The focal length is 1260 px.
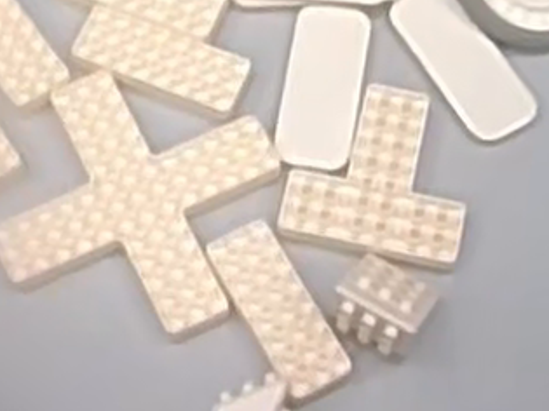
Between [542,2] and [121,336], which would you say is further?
[542,2]

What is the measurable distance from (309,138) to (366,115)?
2.3 cm

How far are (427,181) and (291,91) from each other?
60mm

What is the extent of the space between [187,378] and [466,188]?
121 mm

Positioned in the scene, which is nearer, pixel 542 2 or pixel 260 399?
pixel 260 399

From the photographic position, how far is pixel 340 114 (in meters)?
0.463

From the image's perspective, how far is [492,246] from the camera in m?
0.448

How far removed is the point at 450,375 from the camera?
43.5cm

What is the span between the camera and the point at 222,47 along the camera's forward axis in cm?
47.6

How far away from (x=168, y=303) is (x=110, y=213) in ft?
0.130

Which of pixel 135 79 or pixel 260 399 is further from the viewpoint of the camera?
pixel 135 79

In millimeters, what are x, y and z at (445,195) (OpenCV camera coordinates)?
(61, -3, 452)

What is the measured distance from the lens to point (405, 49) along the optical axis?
18.75 inches

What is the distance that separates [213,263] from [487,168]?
106 mm

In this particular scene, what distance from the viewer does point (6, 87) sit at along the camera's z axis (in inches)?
18.19

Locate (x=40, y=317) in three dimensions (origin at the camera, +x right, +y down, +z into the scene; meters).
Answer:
(-0.081, 0.039, 0.435)

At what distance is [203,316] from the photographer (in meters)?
0.428

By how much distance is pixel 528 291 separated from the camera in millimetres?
444

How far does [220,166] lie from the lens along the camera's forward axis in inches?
17.77

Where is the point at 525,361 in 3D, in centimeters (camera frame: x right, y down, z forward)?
(8.8, 5.5, 43.9)

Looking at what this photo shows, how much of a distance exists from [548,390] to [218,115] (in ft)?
0.501
